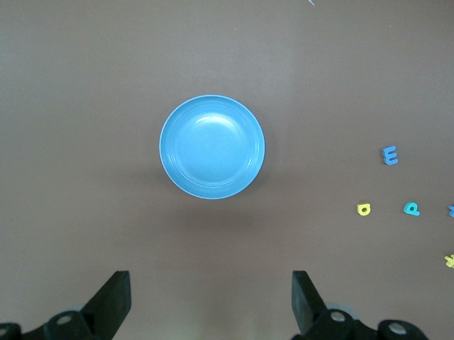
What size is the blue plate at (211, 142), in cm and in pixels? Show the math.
Real span ≈ 19.5 cm
Opposite edges: (159, 146), (264, 146)
Apparent span = 264 − 159 = 105 px
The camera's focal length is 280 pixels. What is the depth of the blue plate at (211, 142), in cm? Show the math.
Distance from the camera = focal length × real span ÷ apparent span = 280 × 19.5 ÷ 105 = 52.0 cm
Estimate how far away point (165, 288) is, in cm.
60.2
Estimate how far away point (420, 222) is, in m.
0.583
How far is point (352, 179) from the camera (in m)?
0.559
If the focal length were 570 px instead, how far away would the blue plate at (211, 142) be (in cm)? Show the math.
Distance from the camera = focal length × real span ÷ apparent span = 570 × 19.5 ÷ 105 = 105.9 cm
